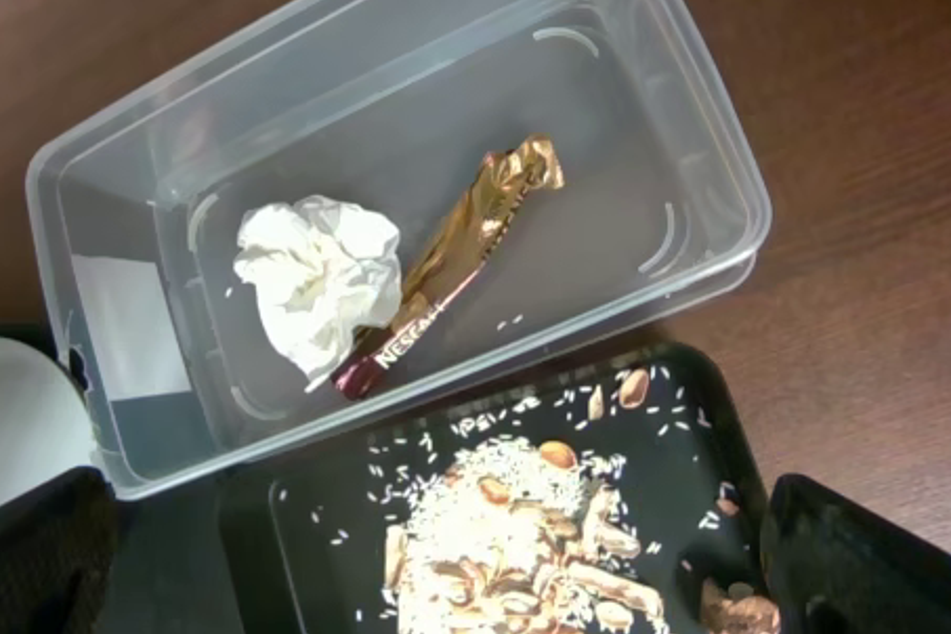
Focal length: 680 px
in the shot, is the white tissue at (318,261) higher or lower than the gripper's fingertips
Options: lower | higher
higher
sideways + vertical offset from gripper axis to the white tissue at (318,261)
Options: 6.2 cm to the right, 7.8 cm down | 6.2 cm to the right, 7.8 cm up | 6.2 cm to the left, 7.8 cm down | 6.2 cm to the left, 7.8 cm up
6.2 cm to the left, 7.8 cm down
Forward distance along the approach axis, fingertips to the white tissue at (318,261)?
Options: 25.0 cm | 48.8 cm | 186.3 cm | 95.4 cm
25.0 cm
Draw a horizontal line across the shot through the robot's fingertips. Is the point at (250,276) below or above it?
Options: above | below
above
